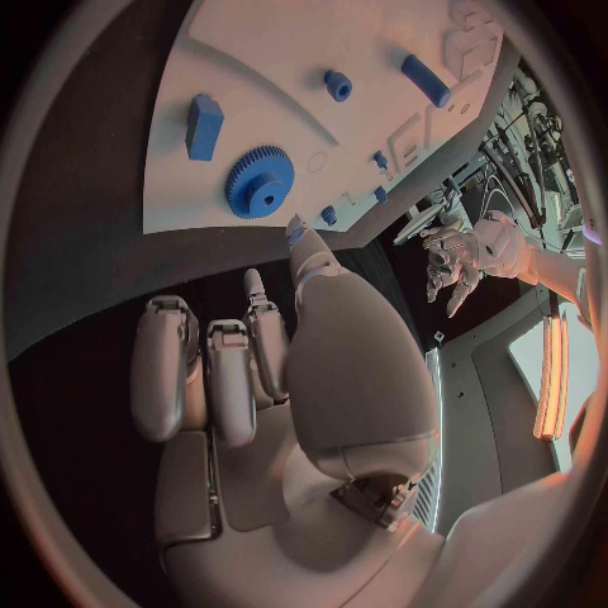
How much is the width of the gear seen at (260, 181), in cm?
5.6 centimeters
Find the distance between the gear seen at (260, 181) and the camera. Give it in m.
0.112 meters
